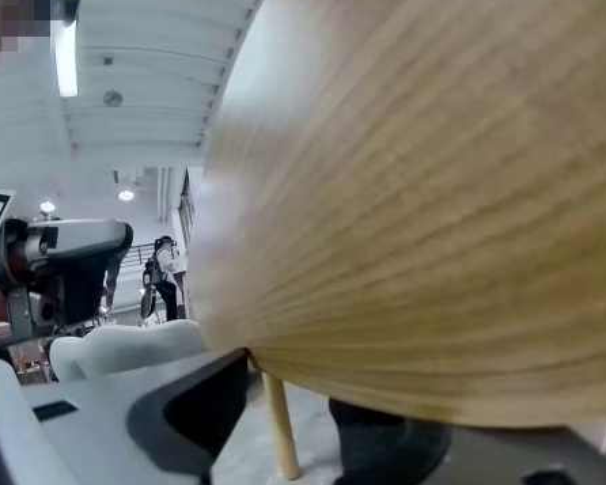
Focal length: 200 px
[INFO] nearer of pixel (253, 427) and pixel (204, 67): Pixel (253, 427).
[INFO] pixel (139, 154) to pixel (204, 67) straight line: 4.9 ft.
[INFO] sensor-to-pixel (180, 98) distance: 6.7 ft.
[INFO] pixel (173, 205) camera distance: 22.0 ft.
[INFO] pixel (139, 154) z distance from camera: 7.5 ft.
